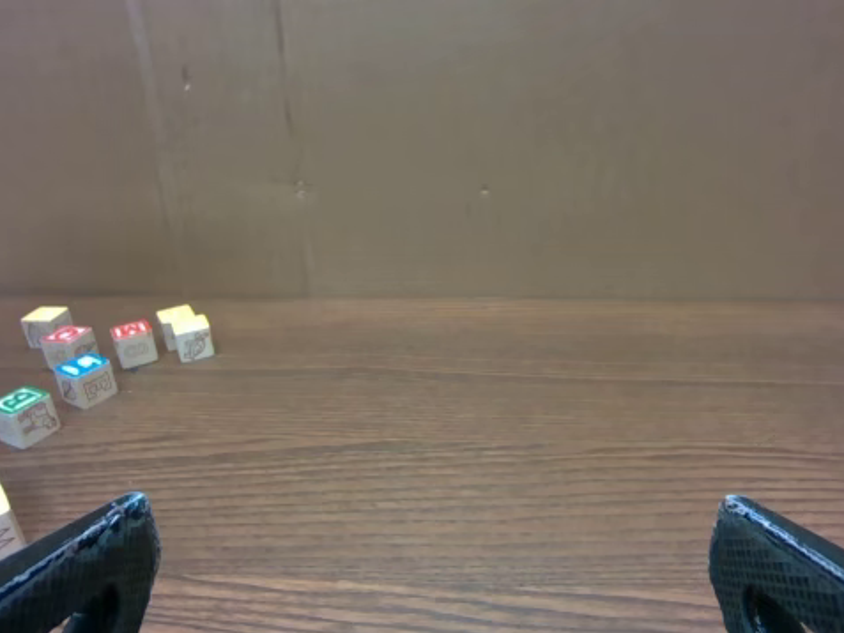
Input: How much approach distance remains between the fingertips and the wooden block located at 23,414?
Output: 10.3 inches.
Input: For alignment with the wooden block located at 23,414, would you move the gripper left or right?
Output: Left.
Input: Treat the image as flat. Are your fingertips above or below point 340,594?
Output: Above.
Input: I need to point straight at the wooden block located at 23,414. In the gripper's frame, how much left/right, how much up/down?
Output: 11.3 inches to the left; 6.2 inches down.
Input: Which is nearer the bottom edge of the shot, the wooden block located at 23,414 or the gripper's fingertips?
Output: The gripper's fingertips.
